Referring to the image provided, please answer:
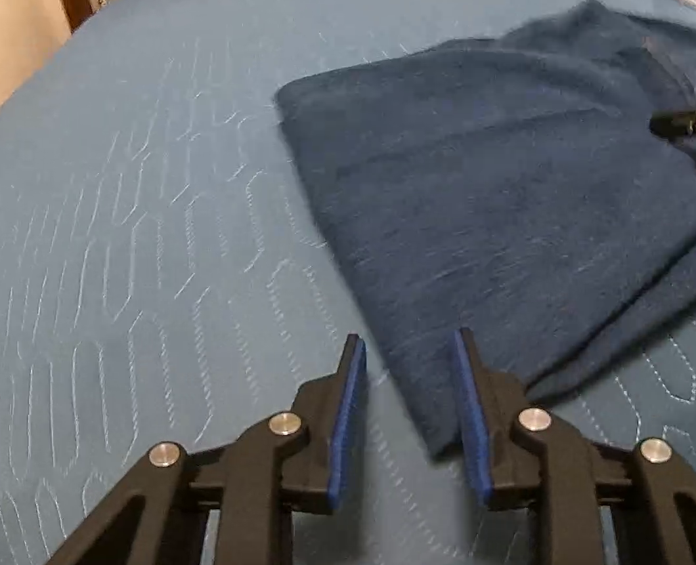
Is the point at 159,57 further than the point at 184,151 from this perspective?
Yes

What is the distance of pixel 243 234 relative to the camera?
6.37 inches

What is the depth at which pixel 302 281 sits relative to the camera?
14.4cm

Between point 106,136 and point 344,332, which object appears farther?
point 106,136

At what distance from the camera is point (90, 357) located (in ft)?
0.443

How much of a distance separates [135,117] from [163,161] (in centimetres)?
8.7

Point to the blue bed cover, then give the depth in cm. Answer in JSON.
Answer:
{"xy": [115, 224], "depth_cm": 17.9}

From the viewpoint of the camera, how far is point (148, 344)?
0.135 metres

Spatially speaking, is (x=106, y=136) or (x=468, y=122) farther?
(x=106, y=136)

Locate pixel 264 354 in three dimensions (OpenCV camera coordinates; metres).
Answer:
(-0.027, 0.023, 0.128)

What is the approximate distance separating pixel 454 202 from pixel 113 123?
0.261 metres

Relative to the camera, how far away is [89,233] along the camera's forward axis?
0.585 feet

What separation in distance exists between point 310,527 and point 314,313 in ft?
0.226

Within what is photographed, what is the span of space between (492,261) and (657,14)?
21.65 inches

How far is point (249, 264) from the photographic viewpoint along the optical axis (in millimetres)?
151

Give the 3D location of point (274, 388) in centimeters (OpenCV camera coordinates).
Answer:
(-2.3, 3.2, 12.1)

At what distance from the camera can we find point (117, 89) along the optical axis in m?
0.300

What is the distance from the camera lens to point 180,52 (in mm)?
327
